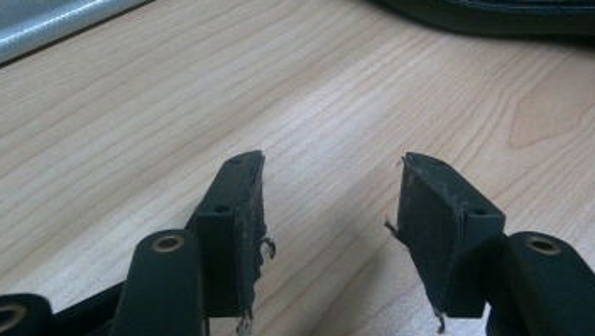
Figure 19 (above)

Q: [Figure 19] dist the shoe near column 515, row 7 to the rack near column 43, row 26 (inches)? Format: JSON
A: {"result_in": 7.6}
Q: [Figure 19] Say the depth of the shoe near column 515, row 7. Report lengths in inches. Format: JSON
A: {"result_in": 6.0}
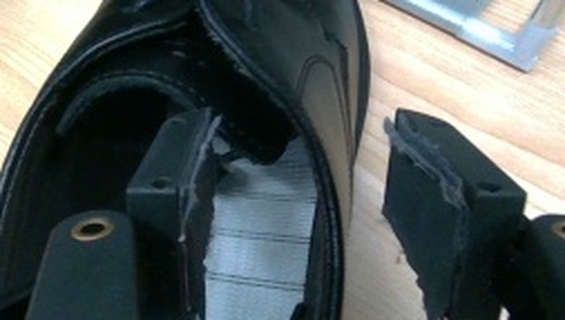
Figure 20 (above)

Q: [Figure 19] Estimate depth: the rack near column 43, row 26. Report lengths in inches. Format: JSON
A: {"result_in": 5.7}
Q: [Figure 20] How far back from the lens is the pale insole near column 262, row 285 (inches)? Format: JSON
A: {"result_in": 6.9}
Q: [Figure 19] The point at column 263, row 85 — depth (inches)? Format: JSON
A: {"result_in": 5.8}
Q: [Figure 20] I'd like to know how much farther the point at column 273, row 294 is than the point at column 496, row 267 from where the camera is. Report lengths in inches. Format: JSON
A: {"result_in": 3.8}
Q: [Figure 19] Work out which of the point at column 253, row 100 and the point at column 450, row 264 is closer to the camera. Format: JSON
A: {"result": "point at column 450, row 264"}
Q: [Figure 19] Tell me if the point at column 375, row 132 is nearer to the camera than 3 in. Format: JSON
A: {"result": false}
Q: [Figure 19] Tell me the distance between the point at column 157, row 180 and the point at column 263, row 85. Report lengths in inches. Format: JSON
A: {"result_in": 2.2}
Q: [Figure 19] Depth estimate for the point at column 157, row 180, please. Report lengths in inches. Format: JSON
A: {"result_in": 4.9}
